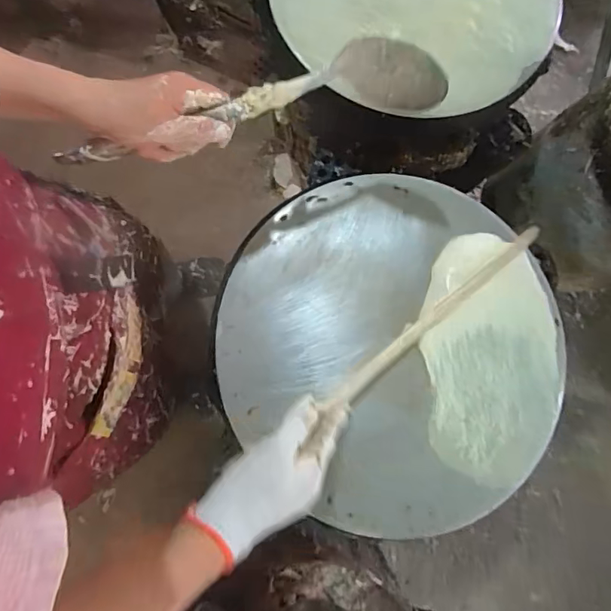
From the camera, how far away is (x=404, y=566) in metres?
1.425

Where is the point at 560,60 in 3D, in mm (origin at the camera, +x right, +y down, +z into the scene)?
(777, -753, 1407)

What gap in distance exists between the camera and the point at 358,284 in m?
0.583

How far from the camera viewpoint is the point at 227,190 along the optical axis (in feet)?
4.244

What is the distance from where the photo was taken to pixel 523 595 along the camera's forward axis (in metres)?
1.431

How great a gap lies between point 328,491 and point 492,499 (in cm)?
17.7

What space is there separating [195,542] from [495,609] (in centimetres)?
128.9

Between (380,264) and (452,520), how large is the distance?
28.0 cm

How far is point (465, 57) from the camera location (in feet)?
1.913

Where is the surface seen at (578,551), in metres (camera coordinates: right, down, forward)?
(0.692, 0.596, 1.438)

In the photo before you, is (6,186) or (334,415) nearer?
(6,186)

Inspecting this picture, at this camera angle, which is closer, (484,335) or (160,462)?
(484,335)

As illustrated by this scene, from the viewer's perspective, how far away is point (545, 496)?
55.54 inches

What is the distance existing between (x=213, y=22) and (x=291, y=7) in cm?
61.9

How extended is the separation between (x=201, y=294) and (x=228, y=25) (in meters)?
0.689

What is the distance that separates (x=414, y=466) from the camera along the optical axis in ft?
1.945

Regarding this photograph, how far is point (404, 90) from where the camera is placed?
408mm

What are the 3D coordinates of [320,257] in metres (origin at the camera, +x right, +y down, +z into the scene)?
(0.017, -0.064, 0.581)

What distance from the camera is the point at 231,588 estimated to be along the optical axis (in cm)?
70.8

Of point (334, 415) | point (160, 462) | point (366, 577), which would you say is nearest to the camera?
point (334, 415)

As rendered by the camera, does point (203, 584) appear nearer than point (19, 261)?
No

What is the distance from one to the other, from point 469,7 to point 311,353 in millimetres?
484

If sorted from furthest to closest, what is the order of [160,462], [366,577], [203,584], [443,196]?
1. [160,462]
2. [366,577]
3. [443,196]
4. [203,584]
